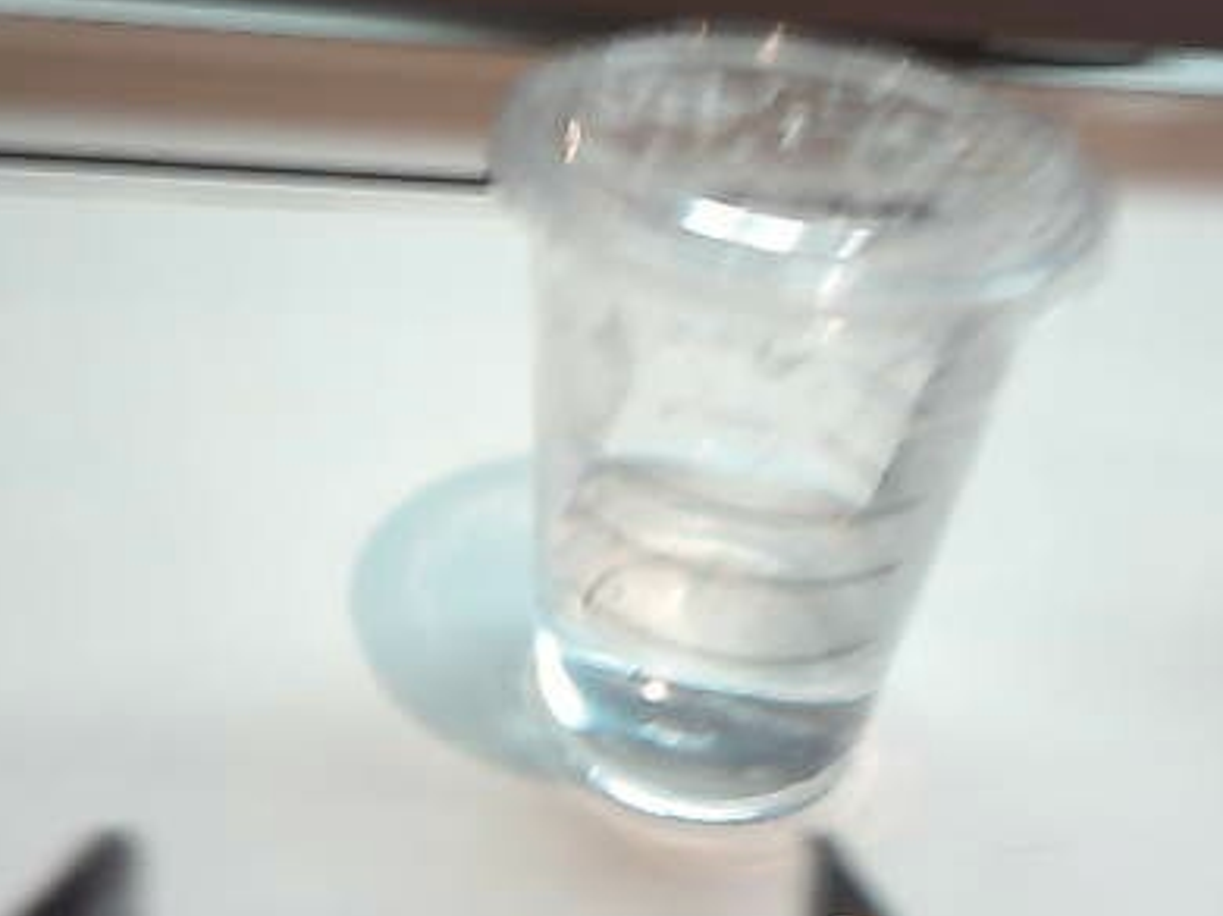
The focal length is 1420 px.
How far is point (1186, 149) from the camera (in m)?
0.598
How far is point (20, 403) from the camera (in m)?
0.355
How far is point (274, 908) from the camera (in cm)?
23.6
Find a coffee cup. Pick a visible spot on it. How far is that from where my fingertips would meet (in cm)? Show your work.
Where the fingertips would meet: at (464, 888), depth ≈ 9.5 cm
Coffee cup: at (785, 412), depth ≈ 20.8 cm
Ahead = object depth − fingertip depth = 20.8 − 9.5 = 11.3 cm
Right of the fingertips ≈ 3.6 cm
Down from the fingertips ≈ -2.4 cm
Straight-line distance = √(ahead² + right² + down²) = √(11.3² + 3.6² + (-2.4)²) = 12.1 cm
